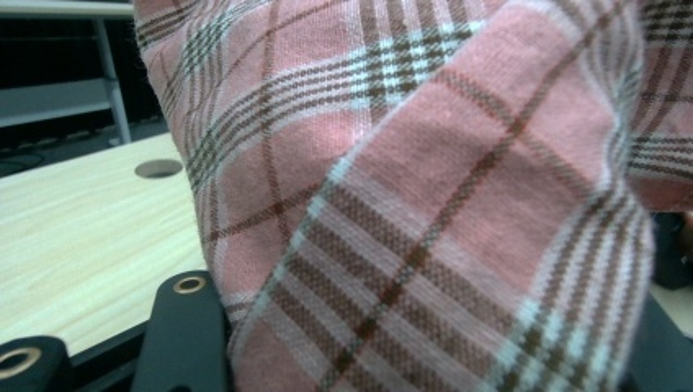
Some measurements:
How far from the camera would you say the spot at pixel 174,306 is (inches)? 2.9in
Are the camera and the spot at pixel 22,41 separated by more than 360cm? no
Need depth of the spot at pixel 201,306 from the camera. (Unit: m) 0.074m
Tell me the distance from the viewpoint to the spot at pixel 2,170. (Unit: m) 1.667m
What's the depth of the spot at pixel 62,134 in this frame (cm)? 199.3cm
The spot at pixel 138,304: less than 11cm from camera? no
